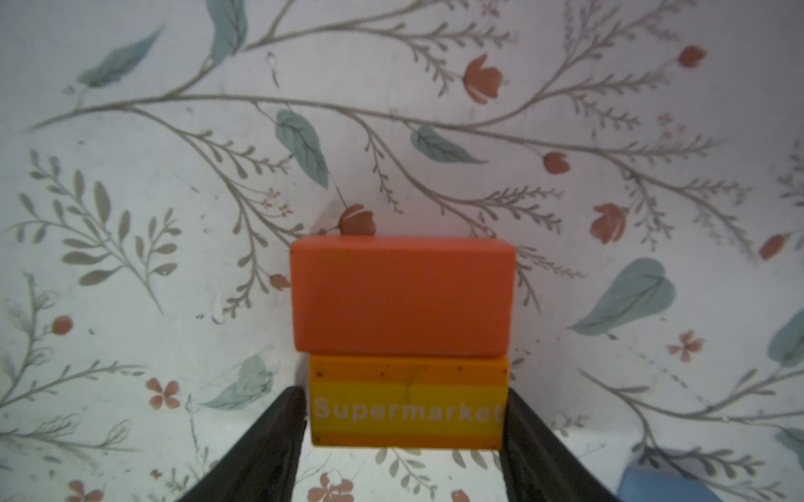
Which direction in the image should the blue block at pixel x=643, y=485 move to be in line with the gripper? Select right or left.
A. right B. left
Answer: B. left
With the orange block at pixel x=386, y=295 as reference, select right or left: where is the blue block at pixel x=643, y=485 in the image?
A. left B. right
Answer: B. right
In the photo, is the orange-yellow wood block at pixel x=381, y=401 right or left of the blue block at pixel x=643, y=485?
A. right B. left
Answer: B. left
